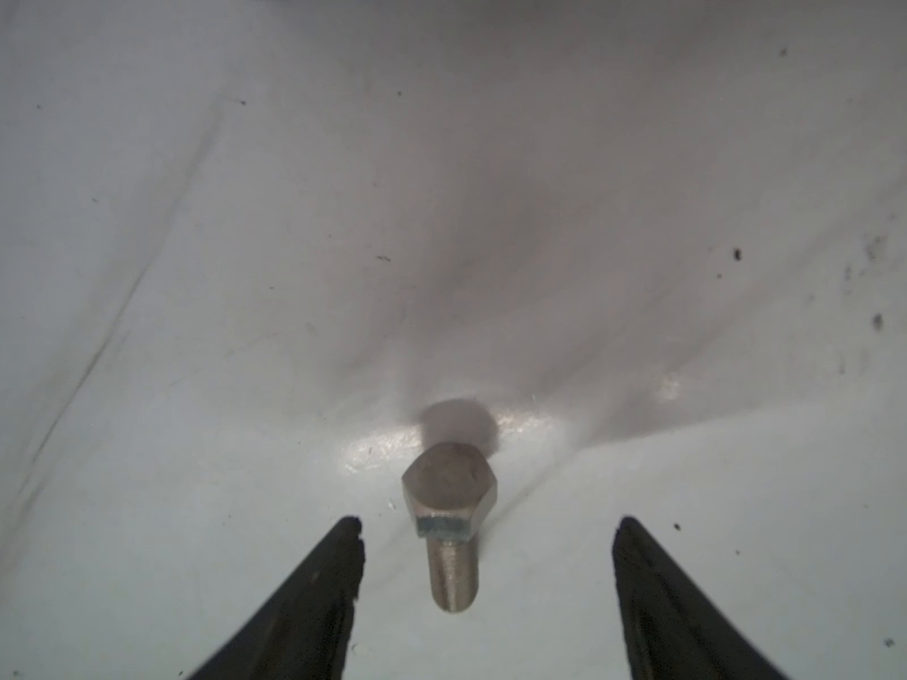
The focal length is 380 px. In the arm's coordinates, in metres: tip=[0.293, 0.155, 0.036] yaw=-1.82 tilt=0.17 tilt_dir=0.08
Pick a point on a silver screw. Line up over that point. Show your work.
Silver screw: pixel (448, 480)
Going straight down, the gripper lands at: (491, 513)
Error right in the picture ≈ -0.012 m
Error up in the picture ≈ 0.008 m
Picture right, in the arm's axes = (cos(yaw), sin(yaw)) = (cos(-1.82), sin(-1.82)) = (-0.247, -0.969)
Picture up, in the arm's axes = (-sin(yaw), cos(yaw)) = (0.969, -0.247)
Move = error right * picture right + error up * picture up = -0.012 * (-0.247, -0.969) + 0.008 * (0.969, -0.247) = (0.011, 0.010) m
Goal = tip + move = (0.293, 0.155) + (0.011, 0.010) = (0.304, 0.165) m
Length of the move = sqrt(0.011^2 + 0.010^2) = 0.015 m
Lined up before moving (within 0.02 m)? 0.015 < 0.02, so yes
